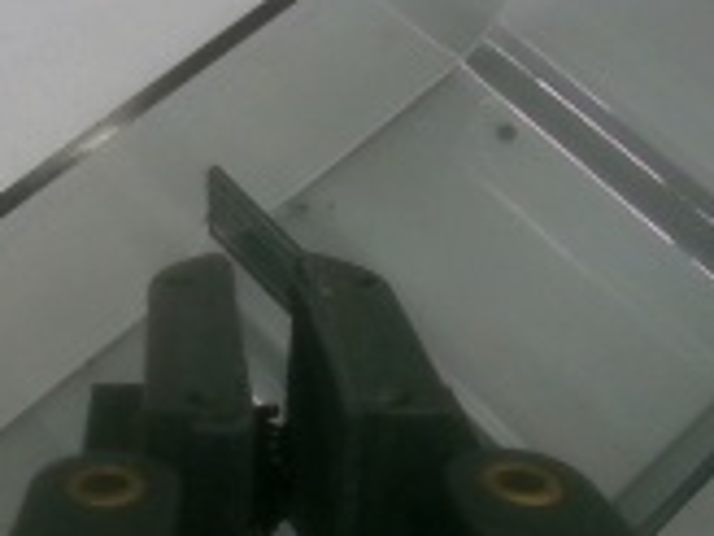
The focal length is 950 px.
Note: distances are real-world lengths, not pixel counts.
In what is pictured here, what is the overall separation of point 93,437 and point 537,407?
70 mm

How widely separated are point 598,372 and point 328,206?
4.3 cm

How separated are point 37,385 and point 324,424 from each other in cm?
5.6

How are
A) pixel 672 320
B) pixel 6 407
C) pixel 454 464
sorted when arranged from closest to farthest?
pixel 454 464 → pixel 6 407 → pixel 672 320

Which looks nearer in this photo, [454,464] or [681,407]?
[454,464]

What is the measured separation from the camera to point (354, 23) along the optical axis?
4.43 inches

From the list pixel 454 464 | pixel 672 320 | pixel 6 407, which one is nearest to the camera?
pixel 454 464

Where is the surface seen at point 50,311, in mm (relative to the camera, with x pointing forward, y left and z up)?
(107, 36, -5)

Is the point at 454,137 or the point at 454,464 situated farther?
the point at 454,137

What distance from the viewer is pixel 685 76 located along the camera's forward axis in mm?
152

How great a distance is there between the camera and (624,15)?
0.493 feet

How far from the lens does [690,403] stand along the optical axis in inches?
5.25

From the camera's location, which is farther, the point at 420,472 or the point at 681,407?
the point at 681,407

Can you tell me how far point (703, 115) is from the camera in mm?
150

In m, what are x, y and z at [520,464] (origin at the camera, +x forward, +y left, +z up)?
(0.072, -0.011, -0.014)

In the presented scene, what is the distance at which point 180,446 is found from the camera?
7.2 centimetres

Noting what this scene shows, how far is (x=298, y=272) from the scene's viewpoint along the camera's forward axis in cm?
9.3

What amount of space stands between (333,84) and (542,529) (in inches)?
2.78

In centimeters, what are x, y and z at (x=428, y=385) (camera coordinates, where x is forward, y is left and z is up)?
(7.7, -0.5, -0.9)

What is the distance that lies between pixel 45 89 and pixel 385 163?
0.178 feet

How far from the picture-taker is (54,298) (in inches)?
4.16

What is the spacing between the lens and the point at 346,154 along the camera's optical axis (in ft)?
0.465
